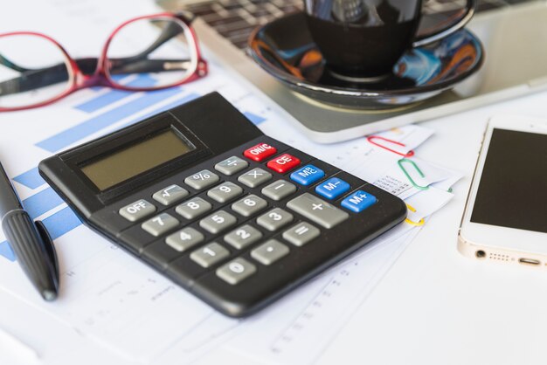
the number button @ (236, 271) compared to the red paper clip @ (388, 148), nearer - The number button
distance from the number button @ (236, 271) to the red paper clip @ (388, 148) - 5.2 inches
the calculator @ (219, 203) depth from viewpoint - 16.2 inches
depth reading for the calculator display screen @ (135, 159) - 17.2 inches
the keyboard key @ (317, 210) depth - 15.9 inches
